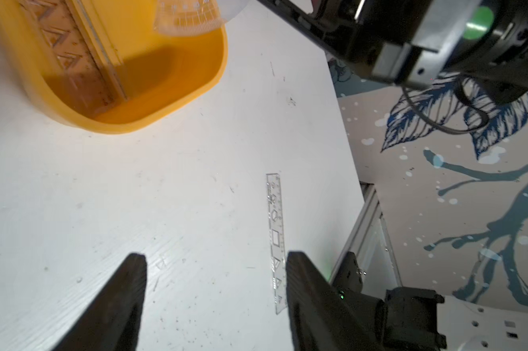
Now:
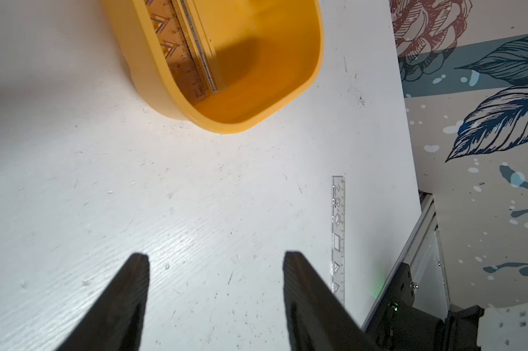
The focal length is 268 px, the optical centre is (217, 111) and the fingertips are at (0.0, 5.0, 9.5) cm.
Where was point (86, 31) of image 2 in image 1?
out of view
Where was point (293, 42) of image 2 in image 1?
[202, 47]
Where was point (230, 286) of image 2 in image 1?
[156, 293]
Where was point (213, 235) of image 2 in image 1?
[134, 242]
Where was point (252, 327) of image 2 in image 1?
[185, 333]
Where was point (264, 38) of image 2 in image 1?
[177, 46]
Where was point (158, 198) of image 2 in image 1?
[65, 209]
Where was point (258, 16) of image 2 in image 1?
[171, 26]
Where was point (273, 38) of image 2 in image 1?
[186, 46]
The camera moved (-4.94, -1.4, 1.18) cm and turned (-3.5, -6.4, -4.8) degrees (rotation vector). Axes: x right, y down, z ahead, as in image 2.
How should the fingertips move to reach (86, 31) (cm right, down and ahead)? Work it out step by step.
Same point in image 1: out of view, so can't triangulate
Depth ≈ 17.3 cm
Right of the camera ≈ -8.5 cm
Down from the camera ≈ -4.8 cm
Offset = (right, down, depth) − fingertips = (-8.5, -4.8, 17.3) − (0.0, 5.0, 9.5) = (-8.5, -9.8, 7.8) cm
If I closed now, would that point be between the fingertips? no
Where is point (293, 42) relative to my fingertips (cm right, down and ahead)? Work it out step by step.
Same point in image 1: (202, 47)
Lens distortion: small
With the camera's turn undone = (202, 47) rotated by (3.5, 6.4, 4.8) degrees = (238, 30)
Shift in x = 238 − 293 = -55 px
Pixels from centre = 238 − 217 = 21 px
Depth = (focal length × move right − pixels from centre × move ahead) / shift = (268 × (-4.94) − 21 × 1.18) / (-55) = (-1323.92 − 24.78) / (-55) = -1348.7 / (-55) = 24.5 cm
Right of the camera ≈ 6.9 cm
Down from the camera ≈ -5.9 cm
Offset = (right, down, depth) − fingertips = (6.9, -5.9, 24.5) − (0.0, 5.0, 9.5) = (6.9, -10.9, 15.0) cm
If I closed now, would that point be between the fingertips? no
